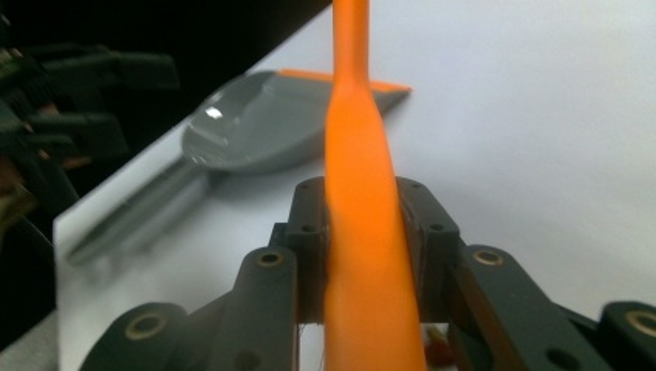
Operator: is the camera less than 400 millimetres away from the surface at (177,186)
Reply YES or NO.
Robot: YES
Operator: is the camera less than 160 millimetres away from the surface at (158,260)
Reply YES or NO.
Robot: NO
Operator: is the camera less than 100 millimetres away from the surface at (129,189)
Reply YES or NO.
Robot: NO
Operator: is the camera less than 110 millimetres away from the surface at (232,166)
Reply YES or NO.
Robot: NO
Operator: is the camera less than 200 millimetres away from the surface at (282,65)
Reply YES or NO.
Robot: NO
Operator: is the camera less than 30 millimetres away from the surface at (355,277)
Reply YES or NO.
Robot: NO
